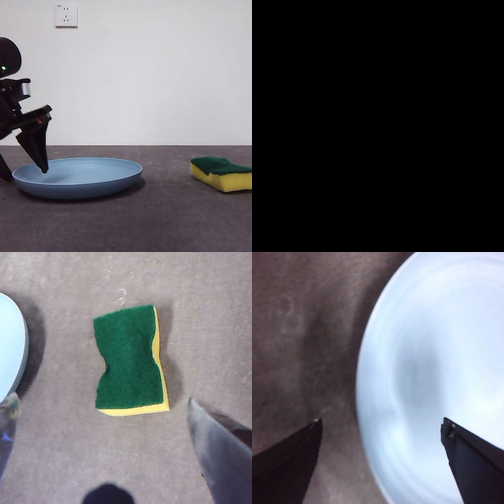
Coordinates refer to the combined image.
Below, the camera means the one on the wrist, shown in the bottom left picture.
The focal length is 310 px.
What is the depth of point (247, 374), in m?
0.278
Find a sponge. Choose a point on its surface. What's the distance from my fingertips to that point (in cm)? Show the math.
Where the fingertips would meet: at (103, 404), depth: about 13.4 cm
Sponge: at (130, 359), depth: about 29.6 cm
Forward = object depth - fingertip depth = 29.6 - 13.4 = 16.2 cm
Right of the fingertips: about 2.6 cm
Down from the fingertips: about -1.2 cm
Distance = sqrt(forward^2 + right^2 + down^2) = sqrt(16.2^2 + 2.6^2 + (-1.2)^2) = 16.5 cm
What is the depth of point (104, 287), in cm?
38.4
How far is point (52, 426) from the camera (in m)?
0.349
